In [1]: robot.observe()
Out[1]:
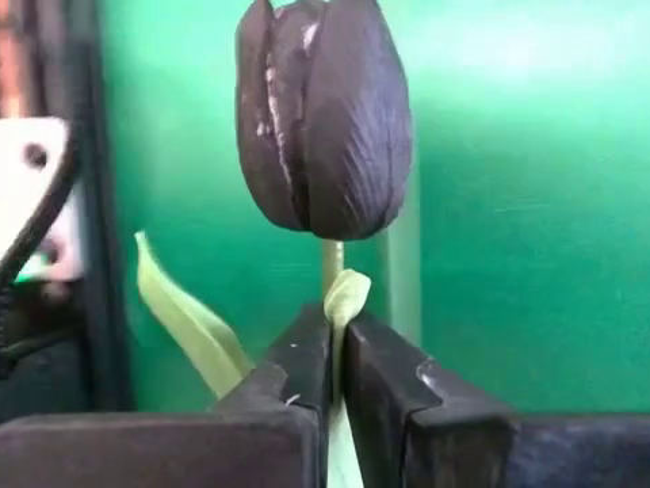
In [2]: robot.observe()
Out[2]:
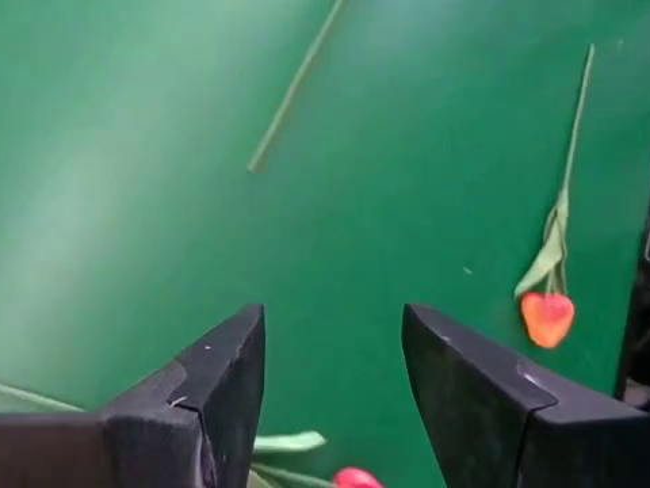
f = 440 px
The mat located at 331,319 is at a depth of 29.5 cm.
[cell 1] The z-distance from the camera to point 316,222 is 8.9 cm.
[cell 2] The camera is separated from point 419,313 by 9.9 cm.
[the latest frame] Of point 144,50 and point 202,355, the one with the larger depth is point 144,50.
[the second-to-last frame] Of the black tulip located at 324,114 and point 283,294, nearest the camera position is the black tulip located at 324,114.
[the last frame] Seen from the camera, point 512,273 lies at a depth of 37.6 cm.
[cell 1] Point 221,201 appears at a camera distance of 14.4 cm.
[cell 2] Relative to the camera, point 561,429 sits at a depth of 5.4 cm.
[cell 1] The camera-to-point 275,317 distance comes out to 14.7 cm.
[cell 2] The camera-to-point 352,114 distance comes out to 32.8 cm.
